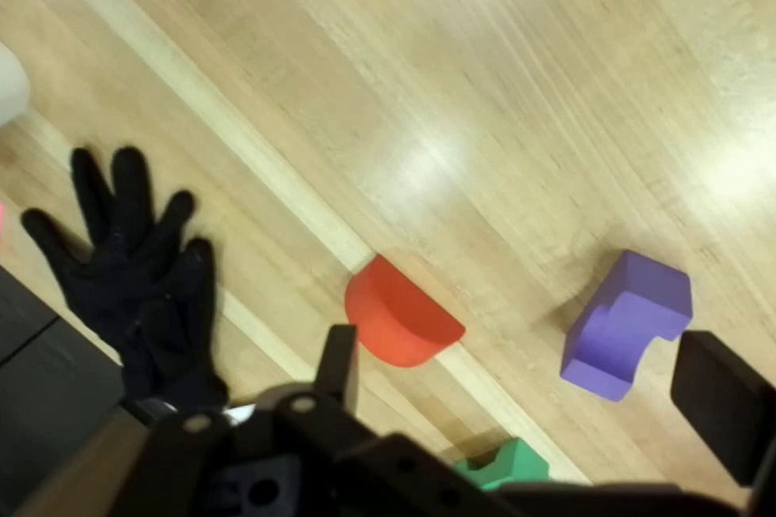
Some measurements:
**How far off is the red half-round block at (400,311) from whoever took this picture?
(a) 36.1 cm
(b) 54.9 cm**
(a)

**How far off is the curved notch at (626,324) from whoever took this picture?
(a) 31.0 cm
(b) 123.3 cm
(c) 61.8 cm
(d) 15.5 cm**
(a)

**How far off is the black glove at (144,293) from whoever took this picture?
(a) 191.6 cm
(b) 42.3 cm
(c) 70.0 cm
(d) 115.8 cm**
(b)

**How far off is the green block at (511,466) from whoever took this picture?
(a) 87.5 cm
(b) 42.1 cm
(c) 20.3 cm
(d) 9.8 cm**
(b)

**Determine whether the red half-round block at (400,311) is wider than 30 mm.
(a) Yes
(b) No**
(a)

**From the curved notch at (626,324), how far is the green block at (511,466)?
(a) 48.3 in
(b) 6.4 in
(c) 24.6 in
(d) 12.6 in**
(b)

